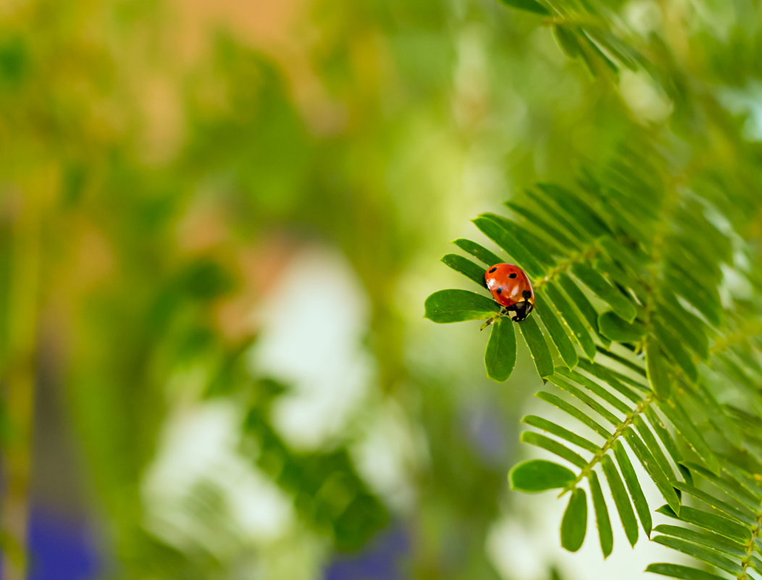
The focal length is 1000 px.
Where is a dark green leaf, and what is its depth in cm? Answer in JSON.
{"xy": [633, 486], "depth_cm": 11.9}
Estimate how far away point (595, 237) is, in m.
0.136
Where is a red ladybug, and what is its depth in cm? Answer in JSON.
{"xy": [511, 290], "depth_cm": 12.6}
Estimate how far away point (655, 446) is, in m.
0.123
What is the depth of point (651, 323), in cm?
13.1
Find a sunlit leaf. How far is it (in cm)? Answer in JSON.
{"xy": [601, 516], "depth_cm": 11.5}
